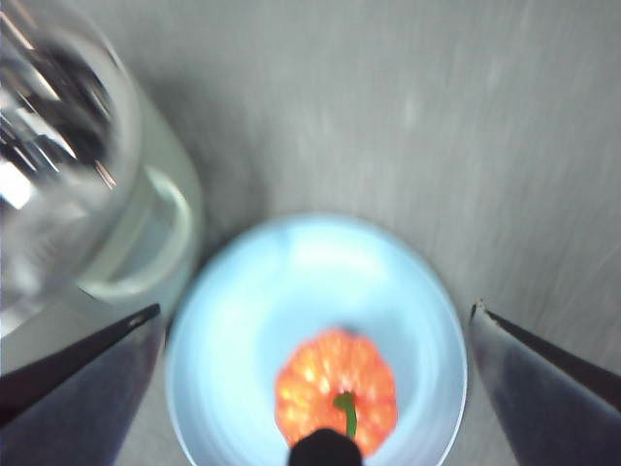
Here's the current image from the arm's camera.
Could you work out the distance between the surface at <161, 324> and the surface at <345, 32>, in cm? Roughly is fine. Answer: 40
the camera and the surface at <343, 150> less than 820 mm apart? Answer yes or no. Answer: yes
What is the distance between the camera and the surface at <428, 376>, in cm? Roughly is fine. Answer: 31
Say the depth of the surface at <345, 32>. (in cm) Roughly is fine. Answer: 45
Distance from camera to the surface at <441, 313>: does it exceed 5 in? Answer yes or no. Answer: yes
